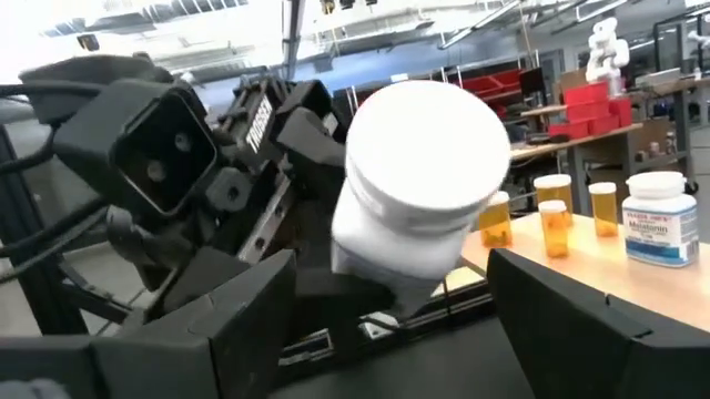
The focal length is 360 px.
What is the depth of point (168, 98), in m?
0.16
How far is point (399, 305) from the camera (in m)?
0.14
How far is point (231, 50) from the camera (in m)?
4.55
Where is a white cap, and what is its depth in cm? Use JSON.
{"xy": [553, 181], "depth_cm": 47.9}
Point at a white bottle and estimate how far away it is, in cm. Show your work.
Pixel: (659, 208)
Endpoints: (657, 171), (663, 265)
Apparent span = √((663 − 657)² + (265 − 171)²) = 94 px
Real span ≈ 9.0 cm
Depth = focal length × real span / apparent span = 360 × 9.0 / 94 = 34.5 cm
